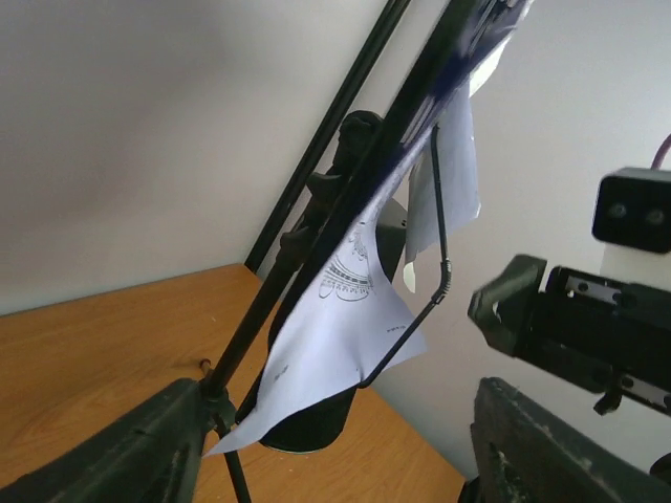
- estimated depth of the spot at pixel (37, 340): 601mm
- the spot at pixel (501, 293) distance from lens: 222mm
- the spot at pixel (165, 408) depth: 76mm
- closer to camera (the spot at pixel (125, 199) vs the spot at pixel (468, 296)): the spot at pixel (125, 199)
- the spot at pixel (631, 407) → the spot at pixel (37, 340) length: 977mm
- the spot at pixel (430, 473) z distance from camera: 795mm
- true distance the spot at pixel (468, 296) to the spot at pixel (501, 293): 629mm
